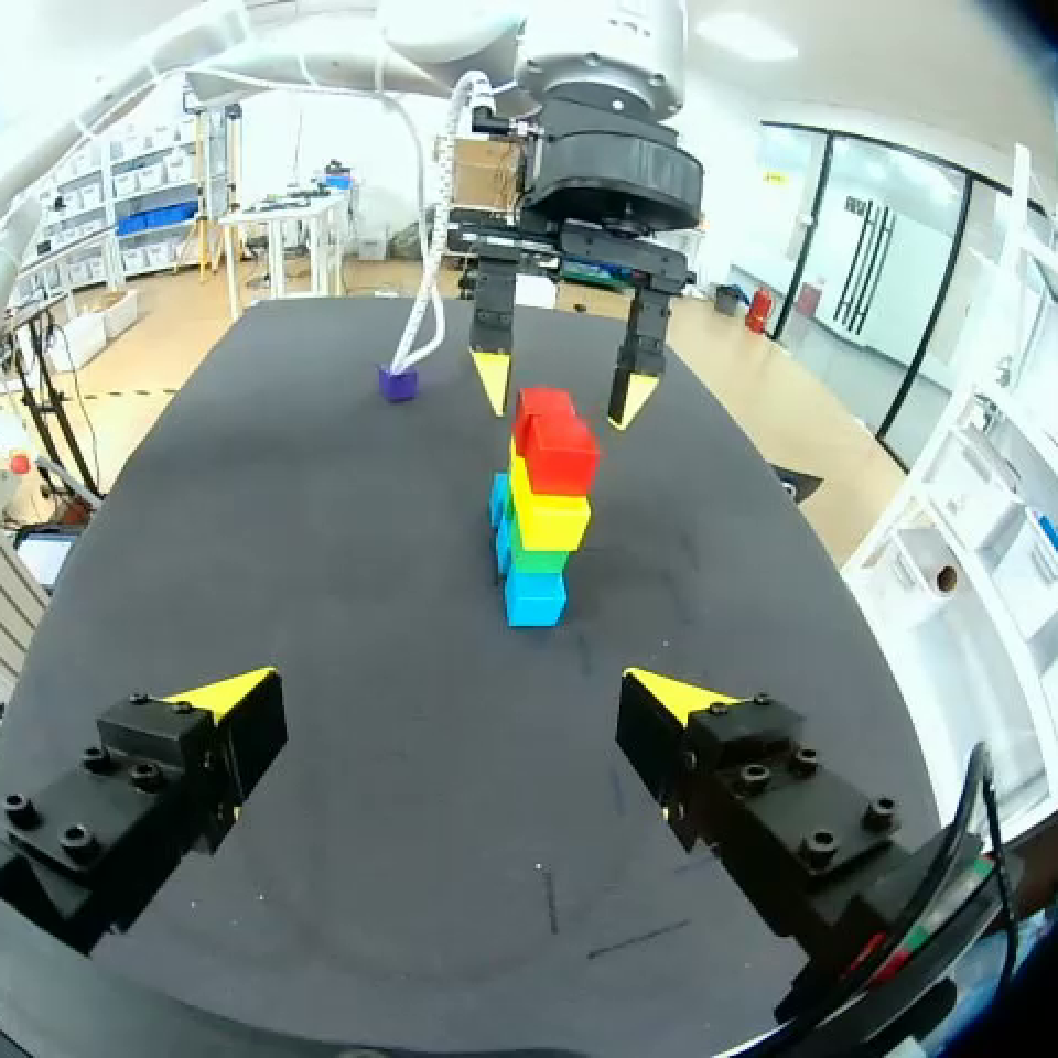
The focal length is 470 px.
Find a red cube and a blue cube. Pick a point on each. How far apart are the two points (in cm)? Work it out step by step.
Red cube: pixel (565, 457), depth ≈ 22.6 cm
Blue cube: pixel (534, 596), depth ≈ 26.9 cm
Gap across the image ≈ 7.7 cm
Depth gap = 26.9 - 22.6 = 4.3 cm
Distance = √(gap across the image² + depth gap²) = √(7.7² + 4.3²) = 8.8 cm
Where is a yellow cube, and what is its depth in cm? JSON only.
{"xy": [549, 519], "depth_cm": 23.8}
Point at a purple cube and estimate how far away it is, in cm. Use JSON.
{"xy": [397, 386], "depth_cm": 45.0}
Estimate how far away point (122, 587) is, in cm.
26.1
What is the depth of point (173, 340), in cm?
220.7
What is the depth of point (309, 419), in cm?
42.2
